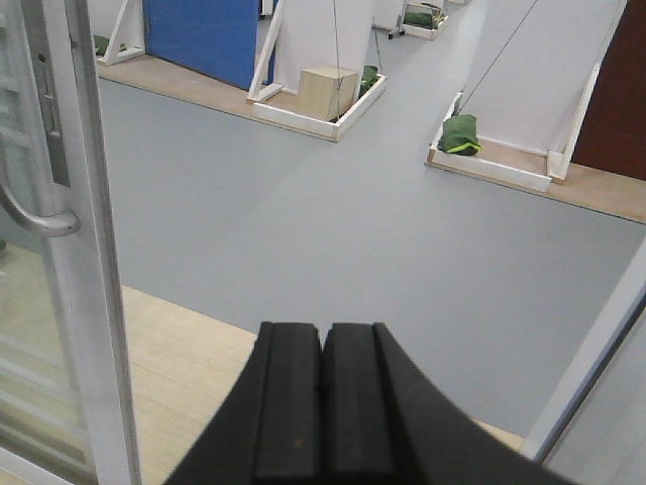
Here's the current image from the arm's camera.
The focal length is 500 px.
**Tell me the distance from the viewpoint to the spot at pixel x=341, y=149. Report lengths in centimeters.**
263.5

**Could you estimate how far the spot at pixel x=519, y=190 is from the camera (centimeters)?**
251.1

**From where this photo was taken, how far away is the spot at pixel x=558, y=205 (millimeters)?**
2437

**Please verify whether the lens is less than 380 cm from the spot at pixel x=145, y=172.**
Yep

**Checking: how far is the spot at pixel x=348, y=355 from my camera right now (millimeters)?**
100

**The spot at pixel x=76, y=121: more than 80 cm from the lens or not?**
Nope

